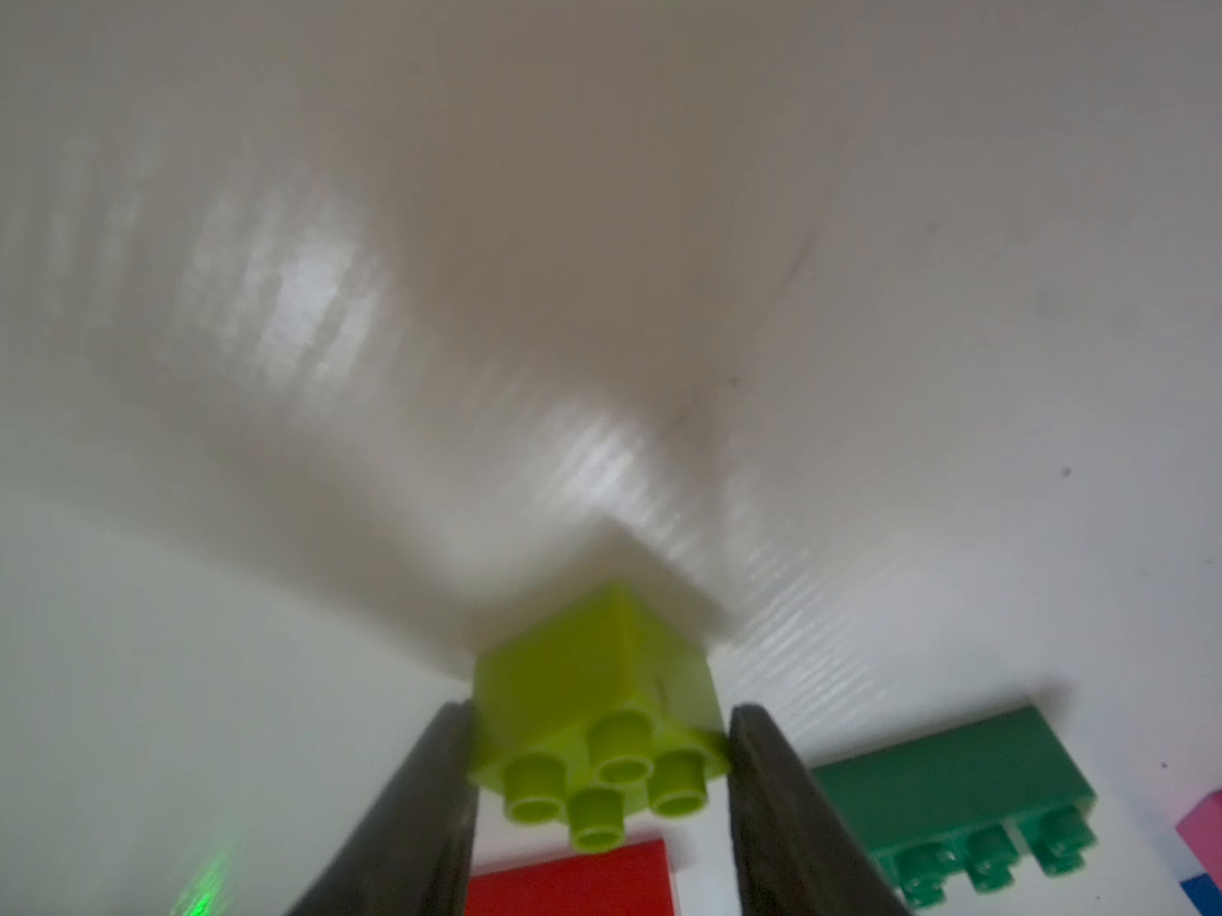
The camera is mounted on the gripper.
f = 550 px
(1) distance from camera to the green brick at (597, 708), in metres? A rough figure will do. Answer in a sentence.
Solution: Relative to the camera, the green brick at (597, 708) sits at a depth of 0.08 metres.
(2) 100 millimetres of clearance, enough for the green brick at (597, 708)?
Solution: Yes
